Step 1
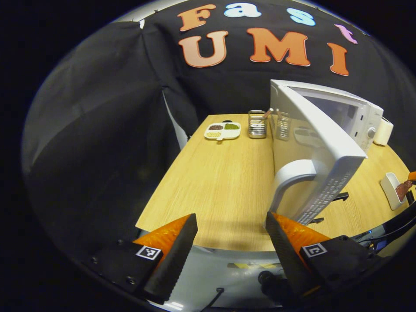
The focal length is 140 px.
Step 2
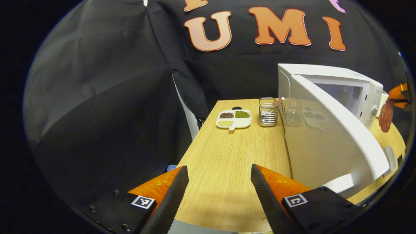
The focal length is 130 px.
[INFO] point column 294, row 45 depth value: 535 millimetres
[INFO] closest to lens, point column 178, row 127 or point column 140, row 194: Point column 140, row 194
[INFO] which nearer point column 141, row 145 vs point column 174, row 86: Point column 141, row 145
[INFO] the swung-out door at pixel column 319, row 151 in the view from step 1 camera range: 97 millimetres
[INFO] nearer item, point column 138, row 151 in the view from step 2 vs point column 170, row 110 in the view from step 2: Point column 138, row 151 in the view from step 2
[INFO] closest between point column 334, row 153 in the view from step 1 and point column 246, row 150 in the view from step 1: Point column 334, row 153 in the view from step 1
